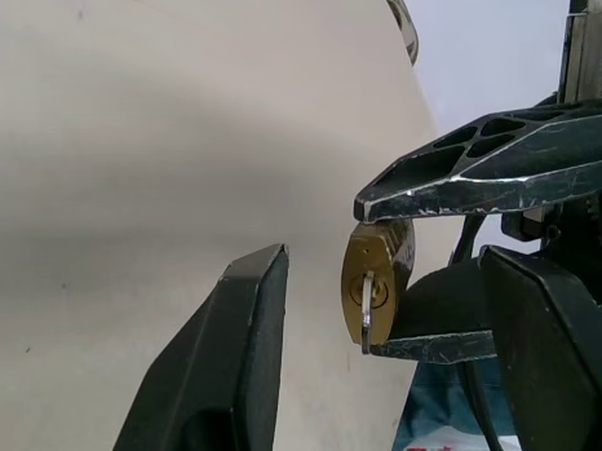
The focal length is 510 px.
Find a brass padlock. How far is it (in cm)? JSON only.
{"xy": [379, 261], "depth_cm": 10.3}
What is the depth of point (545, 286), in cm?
7.7
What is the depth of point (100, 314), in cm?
17.2
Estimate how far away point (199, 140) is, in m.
0.236
